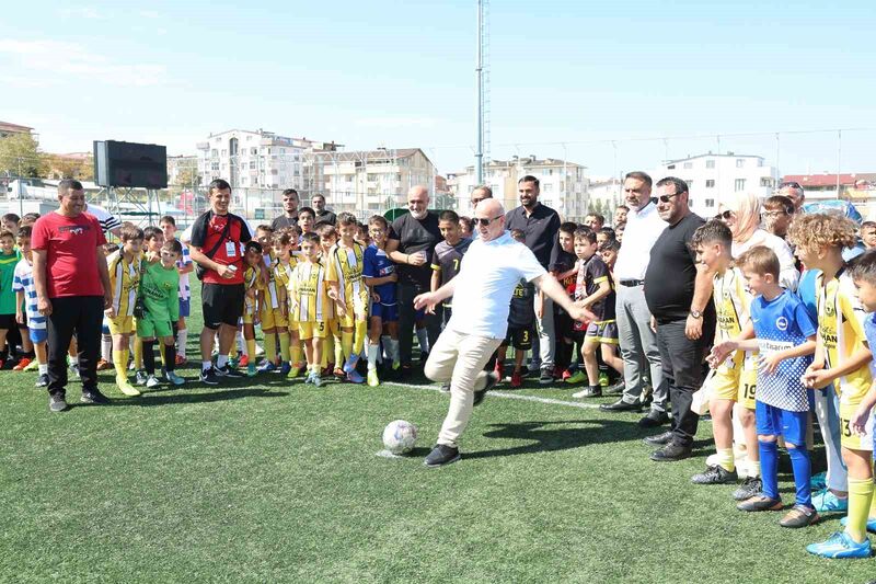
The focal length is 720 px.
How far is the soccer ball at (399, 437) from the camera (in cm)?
538.3
